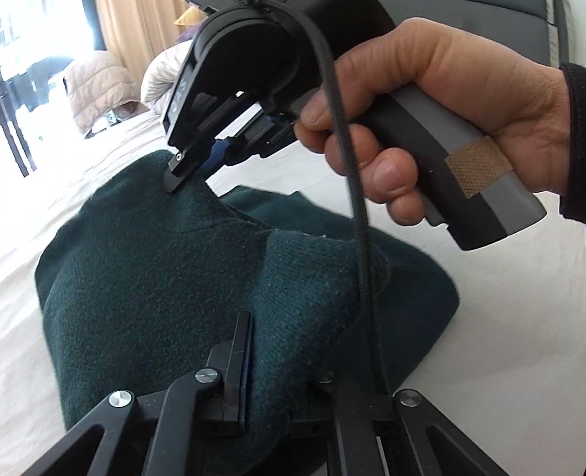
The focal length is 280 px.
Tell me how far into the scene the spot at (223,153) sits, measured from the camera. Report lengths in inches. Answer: ~6.1 inches
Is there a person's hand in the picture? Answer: Yes, a hand is gripping the handle of a black device on the right.
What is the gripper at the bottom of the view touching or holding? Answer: It is holding part of a dark green piece of fabric.
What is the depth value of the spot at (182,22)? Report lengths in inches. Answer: ~41.5 inches
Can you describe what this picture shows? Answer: A hand holds a black handheld gripper device over a bed with a white sheet, where its jaws meet a dark green piece of fabric.
